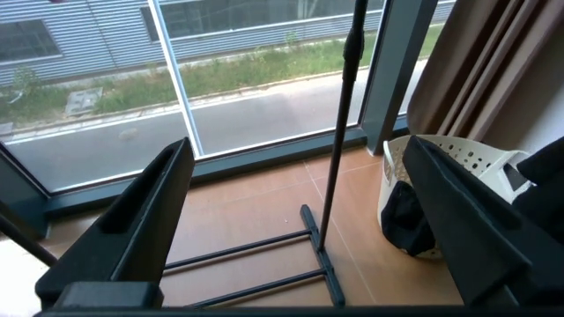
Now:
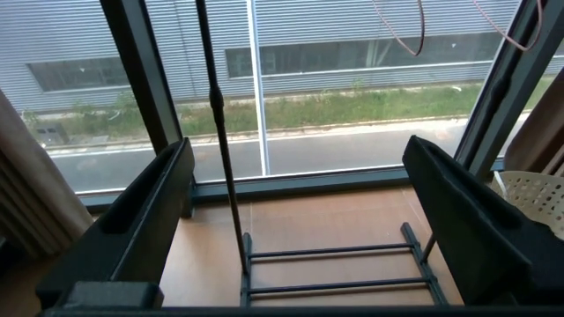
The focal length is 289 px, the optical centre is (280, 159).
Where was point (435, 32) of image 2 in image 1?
out of view
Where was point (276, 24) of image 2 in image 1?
out of view
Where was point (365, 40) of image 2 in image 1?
out of view
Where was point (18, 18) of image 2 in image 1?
out of view
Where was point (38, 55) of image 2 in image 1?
out of view
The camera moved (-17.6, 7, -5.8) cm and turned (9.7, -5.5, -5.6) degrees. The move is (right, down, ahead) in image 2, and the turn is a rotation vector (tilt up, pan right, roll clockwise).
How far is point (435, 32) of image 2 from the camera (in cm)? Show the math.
Same point in image 1: out of view, so can't triangulate
Estimated depth ≈ 120.4 cm
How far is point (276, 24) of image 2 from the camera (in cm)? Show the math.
Same point in image 1: out of view, so can't triangulate
Estimated depth ≈ 113.3 cm
